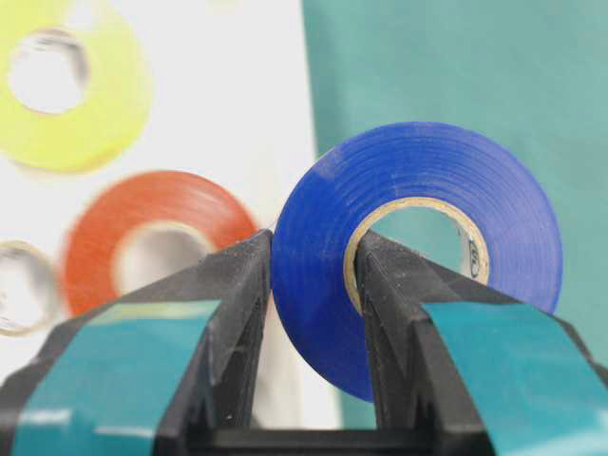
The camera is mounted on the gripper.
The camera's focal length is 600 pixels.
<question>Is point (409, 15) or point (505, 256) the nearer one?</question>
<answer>Point (505, 256)</answer>
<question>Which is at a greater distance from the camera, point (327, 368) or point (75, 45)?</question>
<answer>Point (75, 45)</answer>
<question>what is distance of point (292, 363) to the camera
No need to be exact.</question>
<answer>21cm</answer>
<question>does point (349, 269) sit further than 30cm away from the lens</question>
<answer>Nope</answer>
